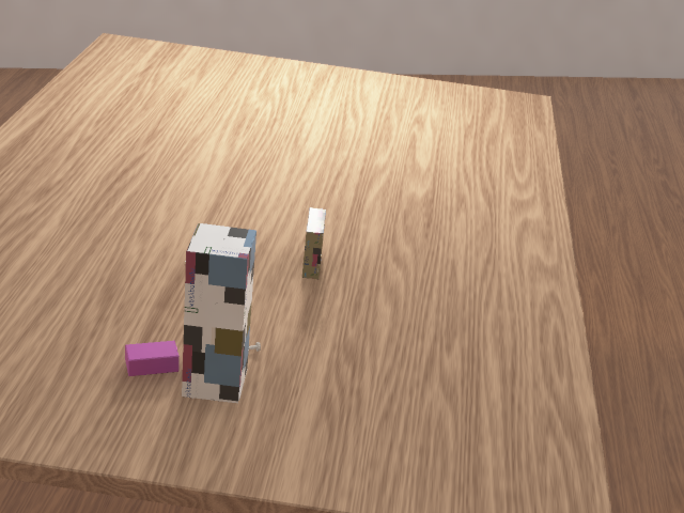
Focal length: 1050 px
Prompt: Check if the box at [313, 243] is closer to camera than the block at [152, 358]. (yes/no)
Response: No.

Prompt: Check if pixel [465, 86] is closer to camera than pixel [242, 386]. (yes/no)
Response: No.

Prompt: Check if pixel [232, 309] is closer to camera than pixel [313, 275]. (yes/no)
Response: Yes.

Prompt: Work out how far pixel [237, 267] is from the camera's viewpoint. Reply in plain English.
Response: Roughly 4 feet.

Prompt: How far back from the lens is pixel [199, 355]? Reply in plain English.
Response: Pixel [199, 355] sits about 4 feet away.

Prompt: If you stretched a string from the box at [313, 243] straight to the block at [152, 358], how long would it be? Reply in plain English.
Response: About 1 foot, straight-line.

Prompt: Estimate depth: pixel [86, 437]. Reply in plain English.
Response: It's 4 feet away.

